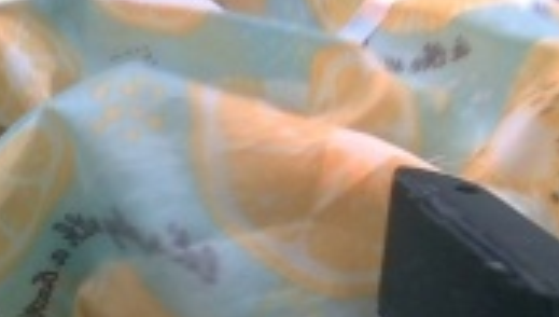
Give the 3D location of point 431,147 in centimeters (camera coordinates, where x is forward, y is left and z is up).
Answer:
(16.4, -3.2, 0.2)

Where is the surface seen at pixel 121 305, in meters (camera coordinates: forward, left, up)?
(0.127, 0.029, -0.027)

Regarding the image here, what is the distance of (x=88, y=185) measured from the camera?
5.18 inches

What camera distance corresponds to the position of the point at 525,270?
8.1 cm

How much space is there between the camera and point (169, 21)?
0.539ft

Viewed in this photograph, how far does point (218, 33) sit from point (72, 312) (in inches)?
2.89

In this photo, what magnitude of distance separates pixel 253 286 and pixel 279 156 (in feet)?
0.080

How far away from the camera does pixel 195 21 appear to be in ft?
0.542

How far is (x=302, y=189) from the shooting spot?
0.432 feet

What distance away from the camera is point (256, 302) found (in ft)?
0.408

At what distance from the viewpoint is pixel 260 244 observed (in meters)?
0.130

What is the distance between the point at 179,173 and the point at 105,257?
0.022 meters

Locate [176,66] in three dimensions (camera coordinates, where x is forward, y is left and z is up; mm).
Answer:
(164, 25, 22)

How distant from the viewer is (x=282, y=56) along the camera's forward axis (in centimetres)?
16.7

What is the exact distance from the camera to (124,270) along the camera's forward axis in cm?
12.9
